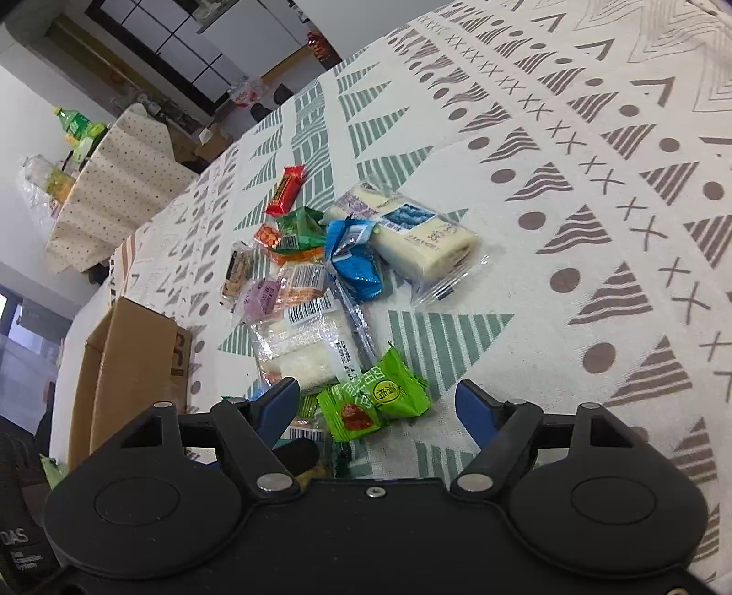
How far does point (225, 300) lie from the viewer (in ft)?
1.09

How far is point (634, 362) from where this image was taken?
0.400 ft

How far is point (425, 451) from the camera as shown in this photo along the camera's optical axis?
165 millimetres

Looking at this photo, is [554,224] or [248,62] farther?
[248,62]

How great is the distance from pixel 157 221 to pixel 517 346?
2.579ft

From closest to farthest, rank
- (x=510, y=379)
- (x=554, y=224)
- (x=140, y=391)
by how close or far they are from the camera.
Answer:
1. (x=510, y=379)
2. (x=554, y=224)
3. (x=140, y=391)

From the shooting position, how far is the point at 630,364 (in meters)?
0.12

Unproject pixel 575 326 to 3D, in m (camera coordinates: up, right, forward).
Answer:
(-0.012, 0.099, 0.148)

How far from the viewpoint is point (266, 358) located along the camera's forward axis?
0.20 metres

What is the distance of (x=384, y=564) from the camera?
0.04 metres

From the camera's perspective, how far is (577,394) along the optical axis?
133mm

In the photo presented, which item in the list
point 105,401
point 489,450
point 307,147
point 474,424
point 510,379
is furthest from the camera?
point 307,147

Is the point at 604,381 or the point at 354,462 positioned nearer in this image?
the point at 604,381

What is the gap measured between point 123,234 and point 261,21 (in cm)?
208.6

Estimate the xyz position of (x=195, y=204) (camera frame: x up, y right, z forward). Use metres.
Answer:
(0.181, -0.338, 0.559)

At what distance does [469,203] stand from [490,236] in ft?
0.11

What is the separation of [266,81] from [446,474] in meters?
2.85

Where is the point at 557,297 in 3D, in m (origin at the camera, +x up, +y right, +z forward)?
(0.002, 0.094, 0.159)

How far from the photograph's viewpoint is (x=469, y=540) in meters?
0.04

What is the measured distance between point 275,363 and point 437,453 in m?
0.11

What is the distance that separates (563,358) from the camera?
14.5 cm

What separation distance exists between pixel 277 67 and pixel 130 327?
2646mm

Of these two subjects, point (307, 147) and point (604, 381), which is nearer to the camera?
point (604, 381)
